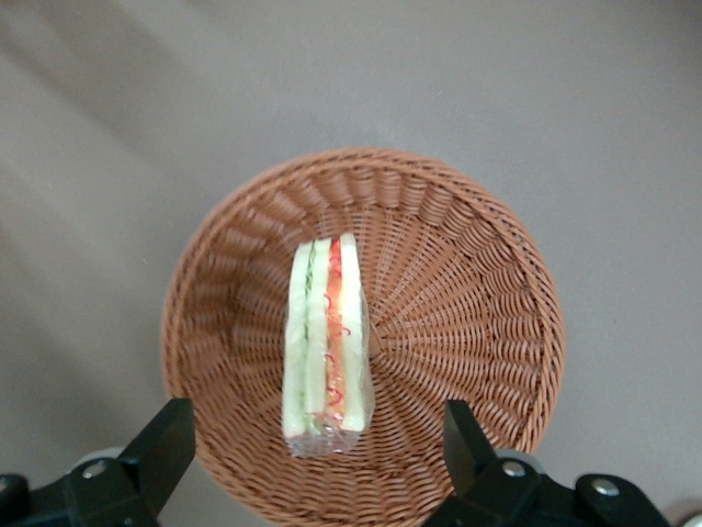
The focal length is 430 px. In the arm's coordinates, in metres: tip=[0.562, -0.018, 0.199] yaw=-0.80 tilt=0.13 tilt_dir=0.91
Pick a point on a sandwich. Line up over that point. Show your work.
Sandwich: pixel (324, 340)
Spot straight below the gripper: (336, 349)
Gap right in the image ≈ -0.008 m
Gap up in the image ≈ 0.003 m
Image right, in the arm's axes = (cos(yaw), sin(yaw)) = (cos(-0.80), sin(-0.80)) = (0.697, -0.717)
Image up, in the arm's axes = (-sin(yaw), cos(yaw)) = (0.717, 0.697)
Move = gap right × image right + gap up × image up = -0.008 × (0.697, -0.717) + 0.003 × (0.717, 0.697) = (-0.003, 0.008) m
New position = tip + move = (0.562, -0.018) + (-0.003, 0.008) = (0.559, -0.010) m
Distance to move = √((-0.003)² + 0.008²) = 0.009 m
Lined up to begin with (within 0.02 m)? 0.009 < 0.02, so yes
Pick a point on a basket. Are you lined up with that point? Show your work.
Basket: pixel (462, 295)
Spot straight below the gripper: (336, 349)
Gap right in the image ≈ 0.097 m
Gap up in the image ≈ 0.023 m
Image right, in the arm's axes = (cos(yaw), sin(yaw)) = (cos(-0.80), sin(-0.80)) = (0.697, -0.717)
Image up, in the arm's axes = (-sin(yaw), cos(yaw)) = (0.717, 0.697)
Move = gap right × image right + gap up × image up = 0.097 × (0.697, -0.717) + 0.023 × (0.717, 0.697) = (0.084, -0.054) m
New position = tip + move = (0.562, -0.018) + (0.084, -0.054) = (0.646, -0.072) m
Distance to move = √(0.084² + (-0.054)²) = 0.100 m
Lined up (within 0.02 m)? 0.100 ≥ 0.02, so no
